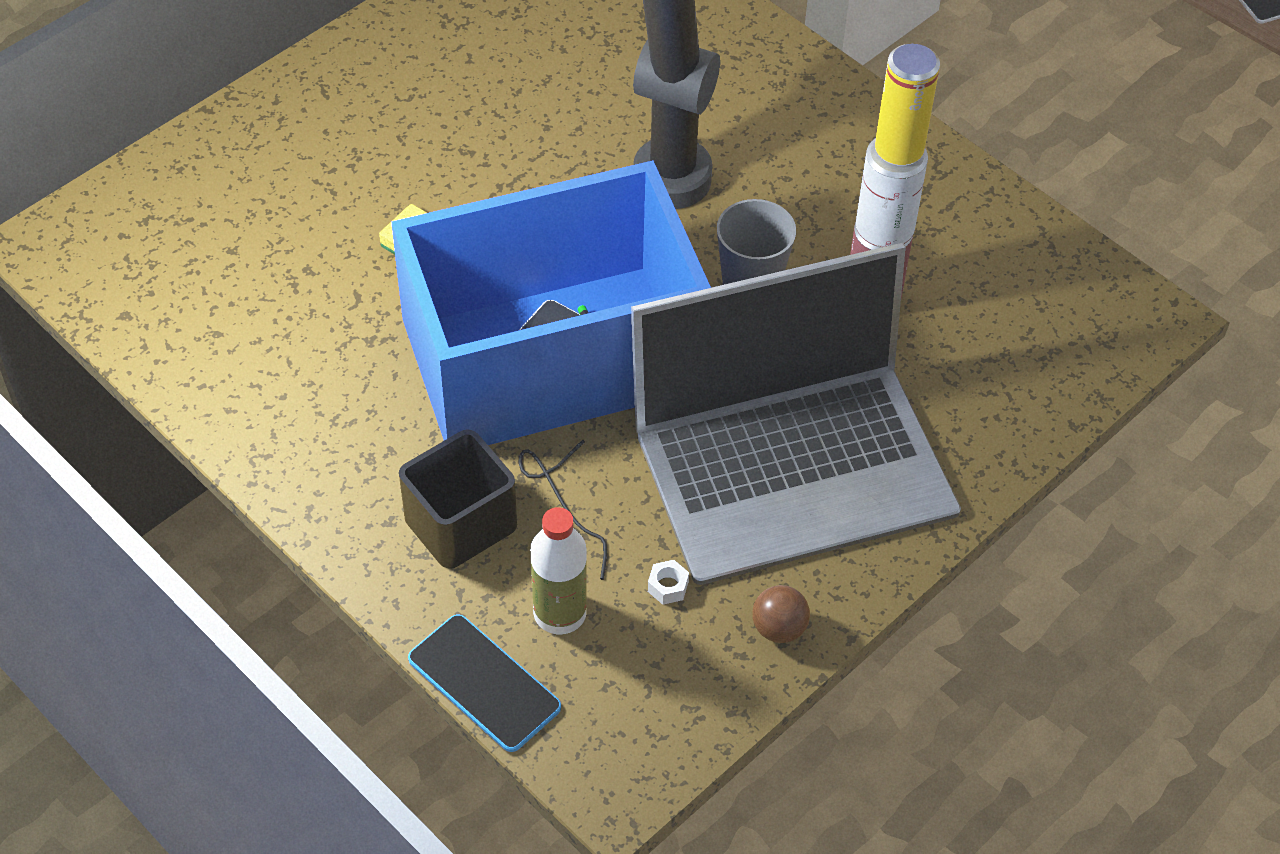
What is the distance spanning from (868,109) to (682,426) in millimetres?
554

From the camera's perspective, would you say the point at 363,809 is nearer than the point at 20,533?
Yes

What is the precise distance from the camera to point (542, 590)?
2.13 meters

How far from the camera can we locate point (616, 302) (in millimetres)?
2453

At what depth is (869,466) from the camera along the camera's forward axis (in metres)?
2.31

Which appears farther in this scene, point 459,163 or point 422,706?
point 422,706

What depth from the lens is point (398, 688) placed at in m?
2.98

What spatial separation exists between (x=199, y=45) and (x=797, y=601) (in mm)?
1030

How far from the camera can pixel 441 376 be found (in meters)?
2.21

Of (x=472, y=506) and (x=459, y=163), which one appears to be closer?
(x=472, y=506)

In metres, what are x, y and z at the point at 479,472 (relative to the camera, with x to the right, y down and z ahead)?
(-0.173, 0.049, 2.280)

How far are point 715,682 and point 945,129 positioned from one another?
32.98 inches

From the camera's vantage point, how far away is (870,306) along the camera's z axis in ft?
7.56

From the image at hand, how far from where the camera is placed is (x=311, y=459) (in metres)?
2.32

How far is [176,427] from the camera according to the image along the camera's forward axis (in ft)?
7.68

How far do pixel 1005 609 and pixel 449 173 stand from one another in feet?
3.54

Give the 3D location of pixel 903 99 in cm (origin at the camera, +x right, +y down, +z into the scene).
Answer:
(27.1, -33.6, 217.6)
